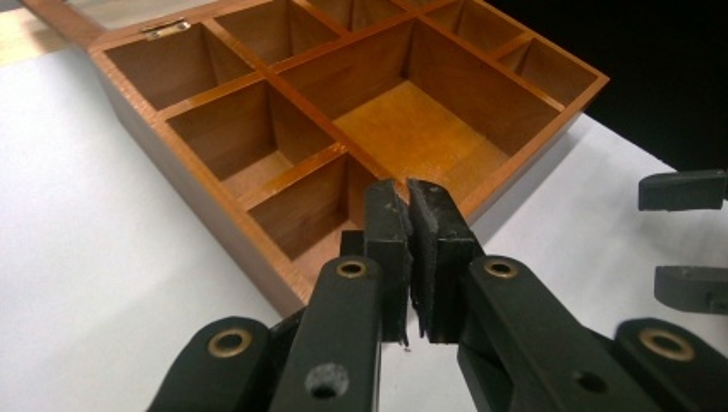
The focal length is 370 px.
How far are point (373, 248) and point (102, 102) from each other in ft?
0.80

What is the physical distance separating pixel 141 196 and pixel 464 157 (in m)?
0.20

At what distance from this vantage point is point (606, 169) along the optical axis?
279mm

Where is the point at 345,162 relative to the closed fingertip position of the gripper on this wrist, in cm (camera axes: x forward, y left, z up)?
(7.1, 1.9, 2.3)

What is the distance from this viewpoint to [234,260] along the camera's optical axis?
0.19 m

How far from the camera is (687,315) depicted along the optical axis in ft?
0.70

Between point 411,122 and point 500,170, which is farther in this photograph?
point 411,122

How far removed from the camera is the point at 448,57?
258mm

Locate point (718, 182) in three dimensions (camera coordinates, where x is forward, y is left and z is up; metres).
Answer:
(0.205, -0.196, 0.013)

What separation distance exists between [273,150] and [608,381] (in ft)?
0.70

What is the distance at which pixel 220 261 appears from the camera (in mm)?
190

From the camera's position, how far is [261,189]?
15.7 centimetres

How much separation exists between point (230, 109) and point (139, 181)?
0.229 feet

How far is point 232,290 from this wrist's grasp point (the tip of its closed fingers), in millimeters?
110

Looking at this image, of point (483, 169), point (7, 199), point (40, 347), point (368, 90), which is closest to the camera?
point (40, 347)

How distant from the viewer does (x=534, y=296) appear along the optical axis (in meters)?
0.07

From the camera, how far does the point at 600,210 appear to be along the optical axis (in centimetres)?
25.3

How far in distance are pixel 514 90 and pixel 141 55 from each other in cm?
22.3

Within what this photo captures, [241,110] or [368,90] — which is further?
[368,90]

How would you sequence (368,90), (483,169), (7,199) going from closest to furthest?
(7,199) < (483,169) < (368,90)

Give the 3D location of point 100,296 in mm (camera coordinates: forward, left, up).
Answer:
(172, 123, -42)

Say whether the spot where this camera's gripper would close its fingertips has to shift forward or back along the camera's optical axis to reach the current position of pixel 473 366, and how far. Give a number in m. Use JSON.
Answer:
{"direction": "back", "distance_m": 0.037}

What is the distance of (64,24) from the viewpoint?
214mm

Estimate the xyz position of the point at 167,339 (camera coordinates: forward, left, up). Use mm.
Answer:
(166, 88, -59)

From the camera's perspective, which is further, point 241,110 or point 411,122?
point 411,122

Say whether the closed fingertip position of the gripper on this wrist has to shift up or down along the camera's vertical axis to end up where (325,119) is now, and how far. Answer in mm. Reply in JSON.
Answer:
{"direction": "up", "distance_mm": 45}

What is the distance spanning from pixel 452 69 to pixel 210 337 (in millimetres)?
250
